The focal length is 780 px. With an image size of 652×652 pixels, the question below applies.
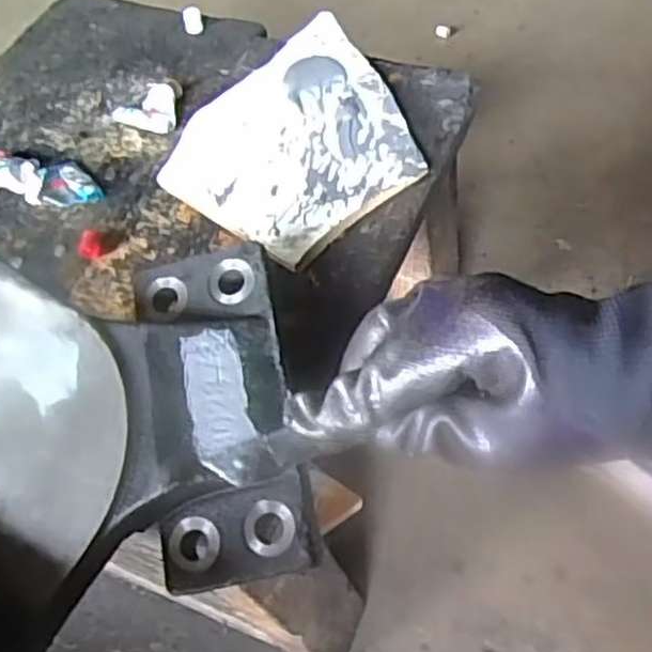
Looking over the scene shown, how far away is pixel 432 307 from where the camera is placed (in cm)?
29.0

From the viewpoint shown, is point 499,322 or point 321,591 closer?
point 499,322

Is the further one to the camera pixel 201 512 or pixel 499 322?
pixel 201 512

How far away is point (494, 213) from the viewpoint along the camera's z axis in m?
0.819

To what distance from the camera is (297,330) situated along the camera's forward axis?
16.72 inches

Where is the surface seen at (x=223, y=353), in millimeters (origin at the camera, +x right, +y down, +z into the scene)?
(-42, 11, 325)

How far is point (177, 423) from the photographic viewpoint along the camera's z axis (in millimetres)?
310

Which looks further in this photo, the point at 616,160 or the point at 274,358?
the point at 616,160

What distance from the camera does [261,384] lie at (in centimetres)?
32.4

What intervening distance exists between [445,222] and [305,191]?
0.212 m

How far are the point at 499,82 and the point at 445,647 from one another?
0.622 meters

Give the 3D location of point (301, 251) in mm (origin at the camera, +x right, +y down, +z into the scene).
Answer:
(-14, -42, 440)

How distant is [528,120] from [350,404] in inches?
26.98

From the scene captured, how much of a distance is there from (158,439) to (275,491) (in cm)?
5.0

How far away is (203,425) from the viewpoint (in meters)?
0.312

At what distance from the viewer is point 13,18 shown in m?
1.135

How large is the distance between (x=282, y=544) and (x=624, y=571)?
0.440 meters

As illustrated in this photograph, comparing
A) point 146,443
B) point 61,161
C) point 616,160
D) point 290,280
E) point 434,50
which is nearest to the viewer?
point 146,443

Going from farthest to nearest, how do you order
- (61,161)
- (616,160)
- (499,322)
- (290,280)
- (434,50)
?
1. (434,50)
2. (616,160)
3. (61,161)
4. (290,280)
5. (499,322)

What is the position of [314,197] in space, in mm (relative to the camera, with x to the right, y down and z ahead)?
(-7, -75, 457)

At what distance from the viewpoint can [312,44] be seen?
529mm

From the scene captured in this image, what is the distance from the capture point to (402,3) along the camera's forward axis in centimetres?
106.3

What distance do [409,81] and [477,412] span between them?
296 mm
